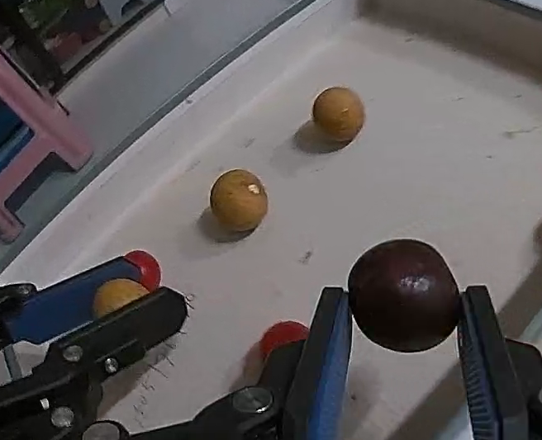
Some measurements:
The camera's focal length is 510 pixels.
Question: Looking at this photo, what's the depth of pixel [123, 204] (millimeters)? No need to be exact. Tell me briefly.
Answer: Depth: 275 mm.

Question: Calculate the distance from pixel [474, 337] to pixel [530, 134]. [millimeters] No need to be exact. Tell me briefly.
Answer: About 145 mm, straight-line.

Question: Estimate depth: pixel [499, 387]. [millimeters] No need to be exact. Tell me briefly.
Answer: Somewhere near 78 mm.

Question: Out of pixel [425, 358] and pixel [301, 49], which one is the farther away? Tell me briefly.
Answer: Pixel [301, 49] sits farther back.

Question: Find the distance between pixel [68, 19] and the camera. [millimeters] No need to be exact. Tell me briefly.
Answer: The depth is 1493 mm.

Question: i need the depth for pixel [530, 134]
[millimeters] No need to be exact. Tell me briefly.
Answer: Depth: 202 mm.

